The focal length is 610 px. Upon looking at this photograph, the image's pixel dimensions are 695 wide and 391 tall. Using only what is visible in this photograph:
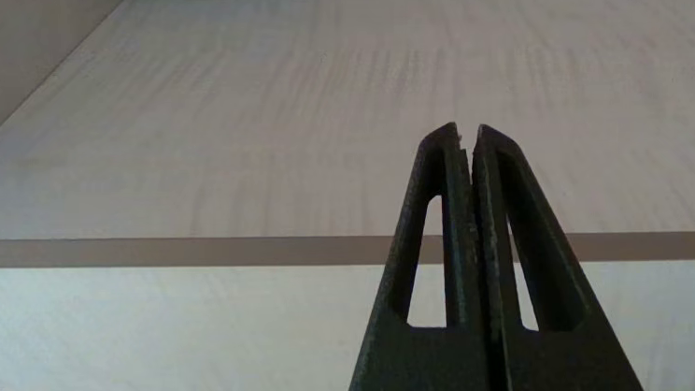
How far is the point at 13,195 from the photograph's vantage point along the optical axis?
0.35 meters

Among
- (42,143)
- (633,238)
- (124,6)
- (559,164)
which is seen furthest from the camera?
(124,6)

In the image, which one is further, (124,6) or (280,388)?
(124,6)

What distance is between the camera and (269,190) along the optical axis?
1.094ft

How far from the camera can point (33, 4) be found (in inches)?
16.86

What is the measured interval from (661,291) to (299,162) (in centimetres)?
20.4

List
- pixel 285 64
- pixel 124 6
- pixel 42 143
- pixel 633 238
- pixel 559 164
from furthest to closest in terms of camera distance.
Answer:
pixel 124 6, pixel 285 64, pixel 42 143, pixel 559 164, pixel 633 238

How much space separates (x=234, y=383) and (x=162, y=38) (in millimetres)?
267

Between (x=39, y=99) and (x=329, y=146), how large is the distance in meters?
0.20

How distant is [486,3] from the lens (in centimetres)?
50.4

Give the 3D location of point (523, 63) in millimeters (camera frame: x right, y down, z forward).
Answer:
(126, -94, 421)

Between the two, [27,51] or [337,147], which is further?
[27,51]

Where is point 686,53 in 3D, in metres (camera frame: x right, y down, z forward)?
(0.247, -0.103, 0.419)

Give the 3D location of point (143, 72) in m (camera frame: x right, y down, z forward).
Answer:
(-0.142, -0.087, 0.445)

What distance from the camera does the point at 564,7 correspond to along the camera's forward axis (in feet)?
1.62

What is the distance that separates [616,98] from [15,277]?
1.171ft

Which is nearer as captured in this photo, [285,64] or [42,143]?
[42,143]

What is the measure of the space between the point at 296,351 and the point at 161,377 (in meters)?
0.08

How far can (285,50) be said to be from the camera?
457mm

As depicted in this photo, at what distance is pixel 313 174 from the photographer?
0.34m

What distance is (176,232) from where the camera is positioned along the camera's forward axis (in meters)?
0.31

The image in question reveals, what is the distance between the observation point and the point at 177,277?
12.36 inches

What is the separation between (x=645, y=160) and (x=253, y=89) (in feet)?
0.82
